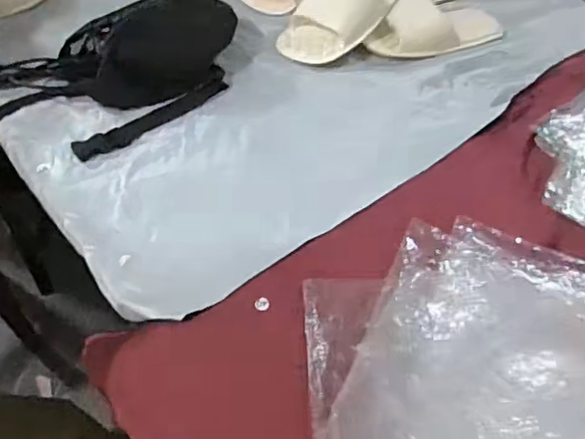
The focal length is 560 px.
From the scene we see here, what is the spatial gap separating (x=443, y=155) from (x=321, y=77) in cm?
20.4

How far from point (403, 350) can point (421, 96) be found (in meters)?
0.434

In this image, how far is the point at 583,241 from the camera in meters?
0.662

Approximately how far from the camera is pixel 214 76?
0.760 metres

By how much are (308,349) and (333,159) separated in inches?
10.31

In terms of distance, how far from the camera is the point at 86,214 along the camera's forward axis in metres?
0.591

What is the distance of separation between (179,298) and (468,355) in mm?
277

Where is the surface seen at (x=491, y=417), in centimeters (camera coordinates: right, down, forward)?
(16.4, 16.3, 48.8)

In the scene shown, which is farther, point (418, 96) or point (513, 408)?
point (418, 96)

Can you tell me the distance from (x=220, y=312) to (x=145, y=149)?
0.237m

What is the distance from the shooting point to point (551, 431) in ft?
1.630

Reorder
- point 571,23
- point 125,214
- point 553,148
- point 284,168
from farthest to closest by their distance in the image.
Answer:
point 571,23 > point 553,148 > point 284,168 > point 125,214

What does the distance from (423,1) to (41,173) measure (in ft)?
2.071

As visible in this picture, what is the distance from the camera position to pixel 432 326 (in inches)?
20.53

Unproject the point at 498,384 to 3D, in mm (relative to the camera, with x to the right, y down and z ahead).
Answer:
(178, 143, 511)

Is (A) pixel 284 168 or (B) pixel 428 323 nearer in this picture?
(B) pixel 428 323

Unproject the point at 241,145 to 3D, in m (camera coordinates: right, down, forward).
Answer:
(-0.065, -0.092, 0.692)

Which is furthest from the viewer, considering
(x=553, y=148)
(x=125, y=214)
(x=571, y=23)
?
(x=571, y=23)

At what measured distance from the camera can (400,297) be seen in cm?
52.7

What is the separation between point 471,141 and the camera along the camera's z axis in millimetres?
756

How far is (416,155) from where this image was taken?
0.727 m

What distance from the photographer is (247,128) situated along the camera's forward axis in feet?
2.342

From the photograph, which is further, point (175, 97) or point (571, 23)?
point (571, 23)
